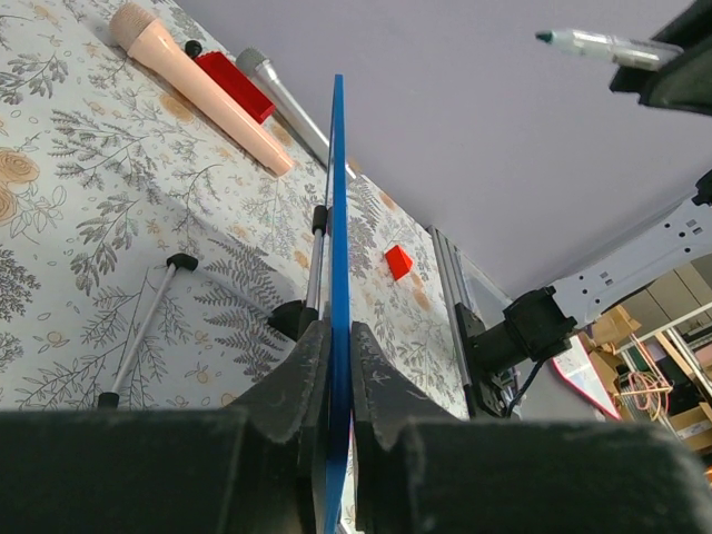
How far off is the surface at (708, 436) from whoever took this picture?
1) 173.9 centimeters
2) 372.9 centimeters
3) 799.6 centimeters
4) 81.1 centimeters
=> 2
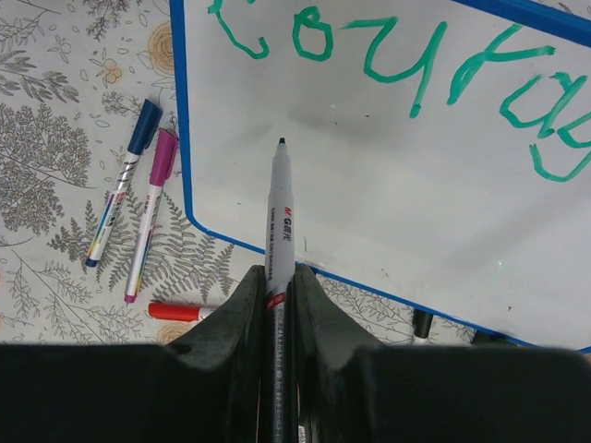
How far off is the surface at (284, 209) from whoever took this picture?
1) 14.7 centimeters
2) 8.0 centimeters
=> 1
